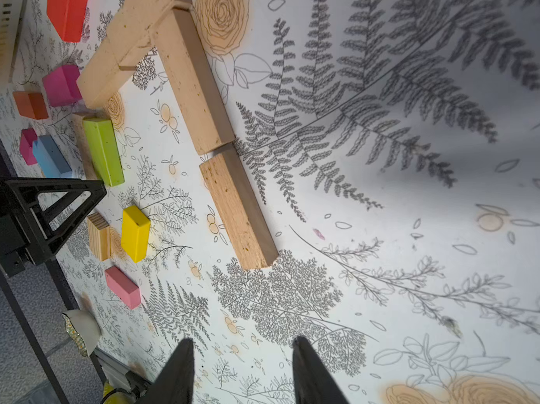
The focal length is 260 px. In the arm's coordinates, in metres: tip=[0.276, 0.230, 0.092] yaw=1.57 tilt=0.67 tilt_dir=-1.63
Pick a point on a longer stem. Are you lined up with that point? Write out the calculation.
Longer stem: pixel (238, 210)
Going straight down, the gripper lands at: (328, 246)
Gap right in the image ≈ -0.055 m
Gap up in the image ≈ 0.011 m
Image right, in the arm's axes = (cos(yaw), sin(yaw)) = (cos(1.57), sin(1.57)) = (0.001, 1.000)
Image up, in the arm's axes = (-sin(yaw), cos(yaw)) = (-1.000, 0.001)
Move = gap right · image right + gap up · image up = -0.055 · (0.001, 1.000) + 0.011 · (-1.000, 0.001) = (-0.011, -0.055) m
Target = tip + move = (0.276, 0.230) + (-0.011, -0.055) = (0.265, 0.175) m
Length of the move = √((-0.011)² + (-0.055)²) = 0.056 m
Lined up (within 0.02 m)? 0.056 ≥ 0.02, so no
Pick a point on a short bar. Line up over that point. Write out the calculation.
Short bar: pixel (129, 38)
Going straight down, the gripper lands at: (328, 246)
Gap right in the image ≈ -0.148 m
Gap up in the image ≈ 0.108 m
Image right, in the arm's axes = (cos(yaw), sin(yaw)) = (cos(1.57), sin(1.57)) = (0.001, 1.000)
Image up, in the arm's axes = (-sin(yaw), cos(yaw)) = (-1.000, 0.001)
Move = gap right · image right + gap up · image up = -0.148 · (0.001, 1.000) + 0.108 · (-1.000, 0.001) = (-0.108, -0.148) m
Target = tip + move = (0.276, 0.230) + (-0.108, -0.148) = (0.168, 0.082) m
Length of the move = √((-0.108)² + (-0.148)²) = 0.183 m
Lined up already (within 0.02 m)? 0.183 ≥ 0.02, so no
